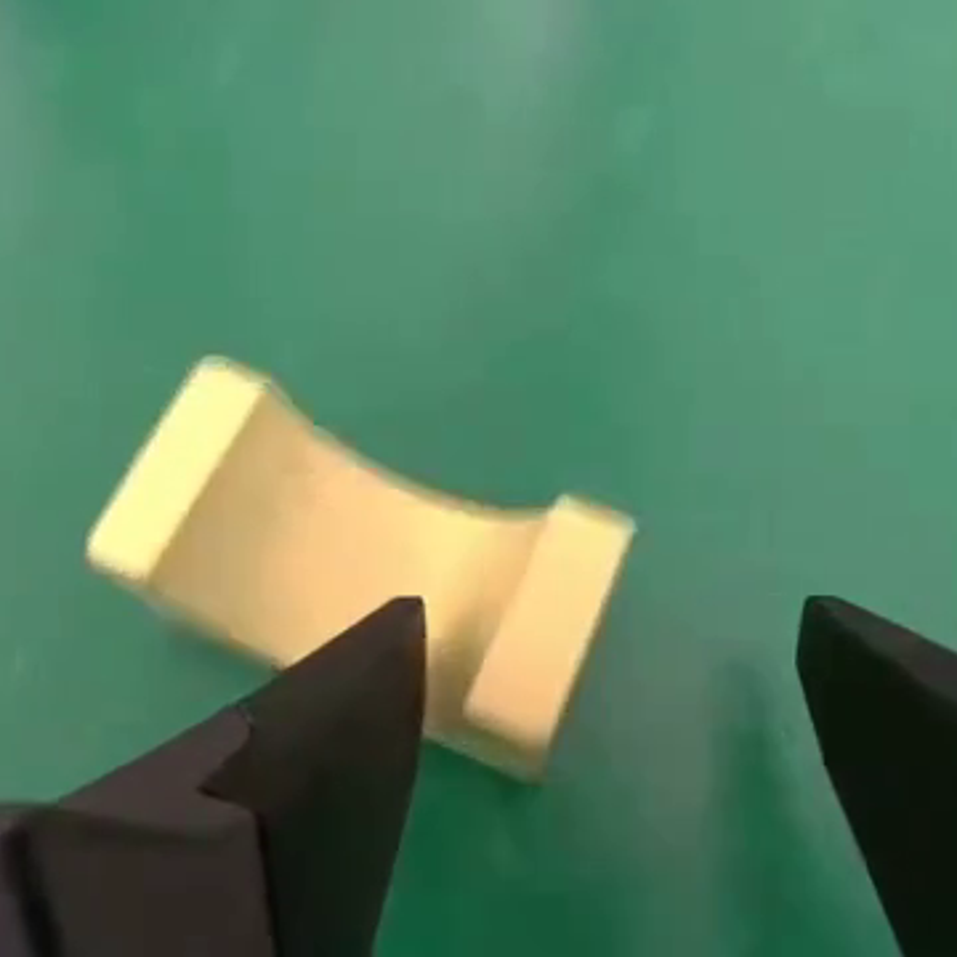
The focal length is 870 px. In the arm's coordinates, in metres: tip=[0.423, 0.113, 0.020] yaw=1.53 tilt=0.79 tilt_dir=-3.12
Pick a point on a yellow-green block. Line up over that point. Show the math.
Yellow-green block: pixel (352, 575)
Spot straight below the gripper: (614, 630)
Gap right in the image ≈ -0.034 m
Gap up in the image ≈ 0.009 m
Image right, in the arm's axes = (cos(yaw), sin(yaw)) = (cos(1.53), sin(1.53)) = (0.041, 0.999)
Image up, in the arm's axes = (-sin(yaw), cos(yaw)) = (-0.999, 0.041)
Move = gap right × image right + gap up × image up = -0.034 × (0.041, 0.999) + 0.009 × (-0.999, 0.041) = (-0.010, -0.034) m
Goal = tip + move = (0.423, 0.113) + (-0.010, -0.034) = (0.413, 0.079) m
Length of the move = √((-0.010)² + (-0.034)²) = 0.035 m
Lined up before the move (within 0.02 m)? 0.035 ≥ 0.02, so no
